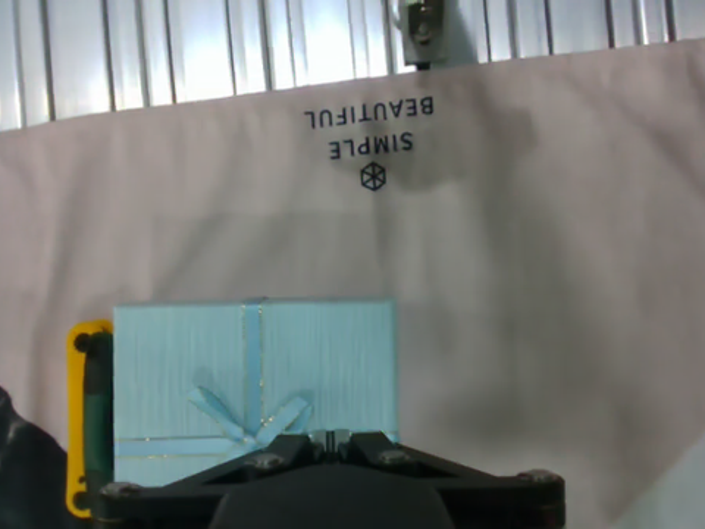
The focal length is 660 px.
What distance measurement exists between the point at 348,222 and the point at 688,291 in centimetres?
22.1

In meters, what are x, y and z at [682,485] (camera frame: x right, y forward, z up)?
(0.210, 0.429, -0.141)

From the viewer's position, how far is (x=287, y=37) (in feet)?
1.40

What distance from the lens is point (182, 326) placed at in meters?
0.33

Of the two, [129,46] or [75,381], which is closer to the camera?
[75,381]

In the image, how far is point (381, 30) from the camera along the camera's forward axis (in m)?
0.43

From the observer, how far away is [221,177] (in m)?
0.42

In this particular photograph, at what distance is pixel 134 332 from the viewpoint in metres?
0.32

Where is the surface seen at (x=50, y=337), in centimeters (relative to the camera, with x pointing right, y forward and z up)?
(-19.2, 42.1, -4.6)

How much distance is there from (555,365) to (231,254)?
220 millimetres

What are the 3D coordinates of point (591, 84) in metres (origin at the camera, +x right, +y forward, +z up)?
(0.153, 0.428, 0.115)

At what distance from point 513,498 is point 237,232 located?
331mm

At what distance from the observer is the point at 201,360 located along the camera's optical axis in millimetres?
329

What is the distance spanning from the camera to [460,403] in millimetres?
428

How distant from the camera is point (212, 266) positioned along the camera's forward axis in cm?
42.5

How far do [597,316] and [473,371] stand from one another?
86 mm

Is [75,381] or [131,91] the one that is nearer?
[75,381]

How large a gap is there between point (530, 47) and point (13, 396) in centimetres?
39.8

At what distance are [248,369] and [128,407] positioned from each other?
60 millimetres

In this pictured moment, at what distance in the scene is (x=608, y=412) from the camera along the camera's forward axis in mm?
429

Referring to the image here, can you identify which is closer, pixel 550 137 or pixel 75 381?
pixel 75 381
